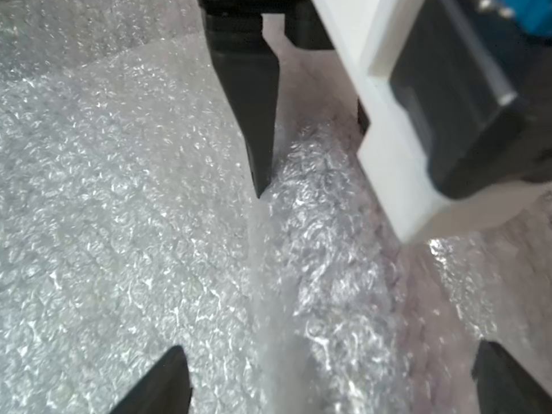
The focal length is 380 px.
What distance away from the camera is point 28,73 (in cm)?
27.9

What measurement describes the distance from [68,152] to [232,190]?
102mm

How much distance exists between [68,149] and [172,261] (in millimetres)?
97

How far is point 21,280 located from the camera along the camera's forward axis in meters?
0.22

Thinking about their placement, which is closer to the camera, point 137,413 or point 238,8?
point 137,413

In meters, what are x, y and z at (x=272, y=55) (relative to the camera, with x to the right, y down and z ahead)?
(-0.002, -0.062, 0.162)

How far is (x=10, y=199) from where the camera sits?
242 mm

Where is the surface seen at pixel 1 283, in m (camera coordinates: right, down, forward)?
(-0.133, 0.033, 0.223)

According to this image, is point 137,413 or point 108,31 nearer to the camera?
point 137,413

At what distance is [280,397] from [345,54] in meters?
0.15

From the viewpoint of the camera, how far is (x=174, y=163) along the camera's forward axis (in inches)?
9.47

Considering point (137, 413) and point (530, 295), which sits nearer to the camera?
point (137, 413)

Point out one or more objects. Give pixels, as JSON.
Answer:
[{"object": "tube", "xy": [329, 226]}]

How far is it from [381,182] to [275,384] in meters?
0.13

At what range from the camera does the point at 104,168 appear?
0.799 feet

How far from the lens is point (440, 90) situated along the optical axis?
68mm

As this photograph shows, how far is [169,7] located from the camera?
294 millimetres

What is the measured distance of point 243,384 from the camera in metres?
0.19
